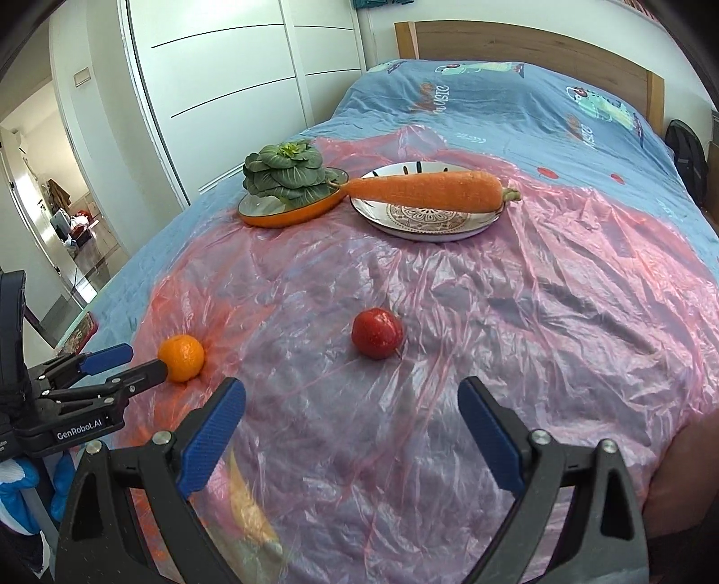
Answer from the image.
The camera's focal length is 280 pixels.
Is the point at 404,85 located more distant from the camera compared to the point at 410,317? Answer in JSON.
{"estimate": true}
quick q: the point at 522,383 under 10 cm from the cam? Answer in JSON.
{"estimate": false}
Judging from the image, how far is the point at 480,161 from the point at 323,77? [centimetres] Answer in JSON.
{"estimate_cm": 122.5}
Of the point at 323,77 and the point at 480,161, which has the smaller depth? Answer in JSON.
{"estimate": "point at 480,161"}
